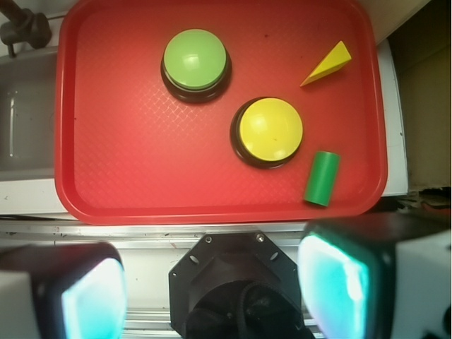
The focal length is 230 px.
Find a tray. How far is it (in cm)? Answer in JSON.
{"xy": [127, 176], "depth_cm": 28.6}
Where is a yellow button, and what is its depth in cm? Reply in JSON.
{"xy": [270, 130], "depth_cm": 25.8}
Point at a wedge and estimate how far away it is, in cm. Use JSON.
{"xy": [328, 63], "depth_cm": 27.1}
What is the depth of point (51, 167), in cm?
29.8
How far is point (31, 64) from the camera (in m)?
0.304
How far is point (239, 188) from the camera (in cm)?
28.9
